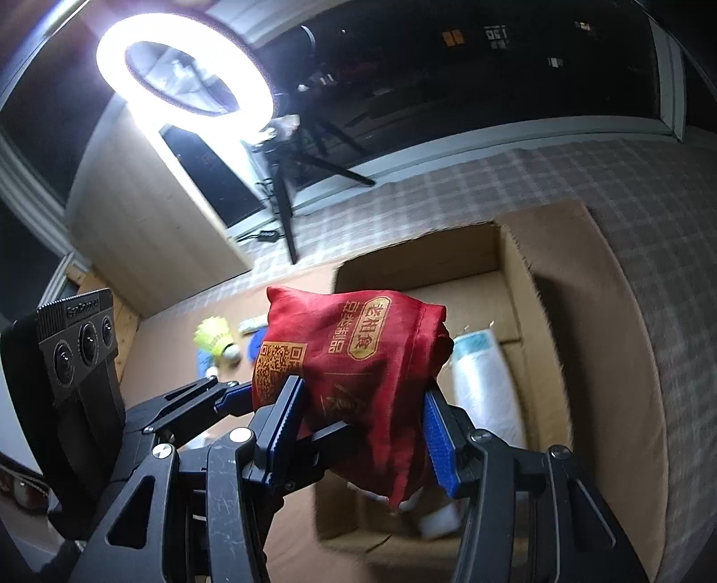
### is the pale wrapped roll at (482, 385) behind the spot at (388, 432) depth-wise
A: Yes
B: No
A: Yes

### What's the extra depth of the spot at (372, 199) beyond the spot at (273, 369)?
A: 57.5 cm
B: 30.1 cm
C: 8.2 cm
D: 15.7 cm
B: 30.1 cm

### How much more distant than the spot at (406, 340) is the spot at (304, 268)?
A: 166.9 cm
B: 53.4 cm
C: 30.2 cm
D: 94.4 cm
C: 30.2 cm

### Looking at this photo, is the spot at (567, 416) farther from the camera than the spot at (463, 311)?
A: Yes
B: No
B: No

